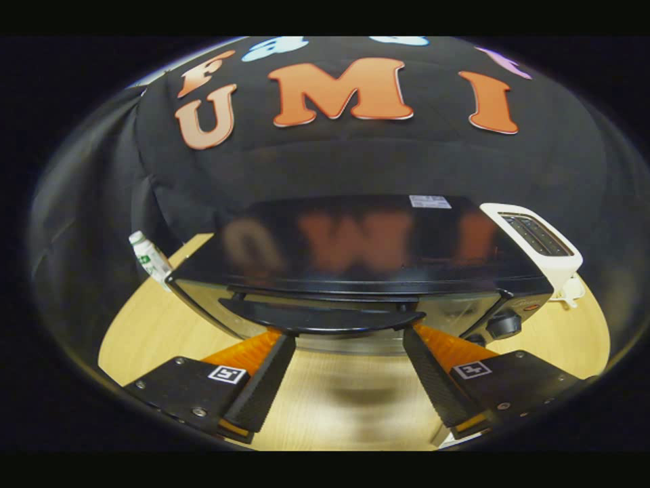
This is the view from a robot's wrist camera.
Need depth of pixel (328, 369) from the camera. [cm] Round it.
Approximately 27 centimetres.
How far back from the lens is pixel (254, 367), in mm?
I'd say 90 millimetres.
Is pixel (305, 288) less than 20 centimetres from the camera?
Yes
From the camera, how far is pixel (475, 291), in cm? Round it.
Somewhere near 12 centimetres.
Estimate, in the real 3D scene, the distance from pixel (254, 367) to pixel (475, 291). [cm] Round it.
Just about 15 centimetres.
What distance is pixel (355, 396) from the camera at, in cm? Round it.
Close to 23 centimetres.
